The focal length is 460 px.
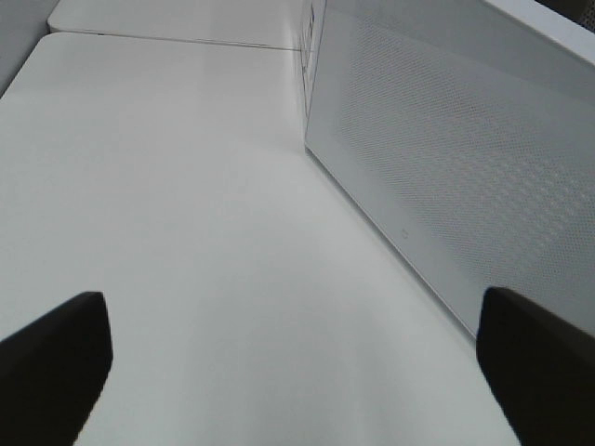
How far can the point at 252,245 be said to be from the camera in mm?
436

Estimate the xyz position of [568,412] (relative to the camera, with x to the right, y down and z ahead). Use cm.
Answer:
(5.2, 4.0, 8.7)

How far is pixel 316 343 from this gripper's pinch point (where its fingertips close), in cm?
26.6

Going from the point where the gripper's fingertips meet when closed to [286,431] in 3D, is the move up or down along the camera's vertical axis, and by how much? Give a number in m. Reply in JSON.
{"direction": "down", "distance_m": 0.128}

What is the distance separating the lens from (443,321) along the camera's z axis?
0.399 m

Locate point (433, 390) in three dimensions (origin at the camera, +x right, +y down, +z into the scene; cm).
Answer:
(10.6, 14.5, 35.6)

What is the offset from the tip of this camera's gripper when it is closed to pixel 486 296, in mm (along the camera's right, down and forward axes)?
(48, -8, -5)

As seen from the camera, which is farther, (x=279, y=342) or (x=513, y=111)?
(x=279, y=342)

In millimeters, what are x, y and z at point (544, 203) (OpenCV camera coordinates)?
(152, 0, 282)

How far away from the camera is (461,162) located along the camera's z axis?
332mm

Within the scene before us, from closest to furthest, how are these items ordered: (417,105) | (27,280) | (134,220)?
1. (417,105)
2. (27,280)
3. (134,220)

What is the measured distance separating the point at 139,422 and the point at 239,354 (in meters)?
0.082

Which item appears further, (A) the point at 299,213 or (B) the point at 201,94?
(B) the point at 201,94

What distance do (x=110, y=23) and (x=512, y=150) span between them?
24.47 inches

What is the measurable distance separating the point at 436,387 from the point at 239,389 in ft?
0.497

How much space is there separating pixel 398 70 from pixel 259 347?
0.802 feet

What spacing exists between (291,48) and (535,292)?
51.2 centimetres

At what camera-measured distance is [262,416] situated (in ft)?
1.078

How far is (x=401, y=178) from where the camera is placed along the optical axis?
1.312ft

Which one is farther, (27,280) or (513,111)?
(27,280)

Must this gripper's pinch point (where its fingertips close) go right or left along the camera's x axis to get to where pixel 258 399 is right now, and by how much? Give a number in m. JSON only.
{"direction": "left", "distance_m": 0.027}

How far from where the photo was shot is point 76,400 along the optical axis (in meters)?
0.103

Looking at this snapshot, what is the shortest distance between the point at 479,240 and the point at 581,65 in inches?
5.70

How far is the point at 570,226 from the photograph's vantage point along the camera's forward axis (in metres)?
0.272

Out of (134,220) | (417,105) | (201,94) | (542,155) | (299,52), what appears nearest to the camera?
(542,155)

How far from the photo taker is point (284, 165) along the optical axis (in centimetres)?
51.8

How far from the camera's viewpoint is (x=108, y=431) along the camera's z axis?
0.313 meters
